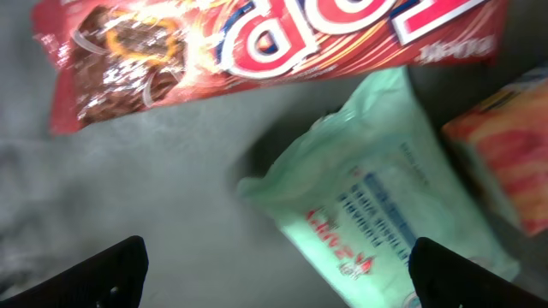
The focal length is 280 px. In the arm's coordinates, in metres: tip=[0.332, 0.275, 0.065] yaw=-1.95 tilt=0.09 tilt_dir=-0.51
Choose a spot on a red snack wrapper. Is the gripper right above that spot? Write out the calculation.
Red snack wrapper: at (145, 54)
Spot straight below the gripper: (273, 212)
Error right in the picture ≈ -0.046 m
Error up in the picture ≈ 0.064 m
Picture right, in the arm's axes = (cos(yaw), sin(yaw)) = (cos(-1.95), sin(-1.95)) = (-0.370, -0.929)
Picture up, in the arm's axes = (-sin(yaw), cos(yaw)) = (0.929, -0.370)
Move = error right × picture right + error up × picture up = -0.046 × (-0.370, -0.929) + 0.064 × (0.929, -0.370) = (0.076, 0.019) m
Goal = tip + move = (0.332, 0.275) + (0.076, 0.019) = (0.408, 0.294) m
Distance to move = √(0.076² + 0.019²) = 0.078 m
Lined up (within 0.02 m)? 0.078 ≥ 0.02, so no
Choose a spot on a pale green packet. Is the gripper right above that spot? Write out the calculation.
Pale green packet: at (360, 192)
Spot straight below the gripper: (273, 212)
Error right in the picture ≈ 0.035 m
Error up in the picture ≈ 0.013 m
Picture right, in the arm's axes = (cos(yaw), sin(yaw)) = (cos(-1.95), sin(-1.95)) = (-0.370, -0.929)
Picture up, in the arm's axes = (-sin(yaw), cos(yaw)) = (0.929, -0.370)
Move = error right × picture right + error up × picture up = 0.035 × (-0.370, -0.929) + 0.013 × (0.929, -0.370) = (-0.001, -0.037) m
Goal = tip + move = (0.332, 0.275) + (-0.001, -0.037) = (0.331, 0.238) m
Distance to move = √((-0.001)² + (-0.037)²) = 0.037 m
Lined up (within 0.02 m)? 0.037 ≥ 0.02, so no
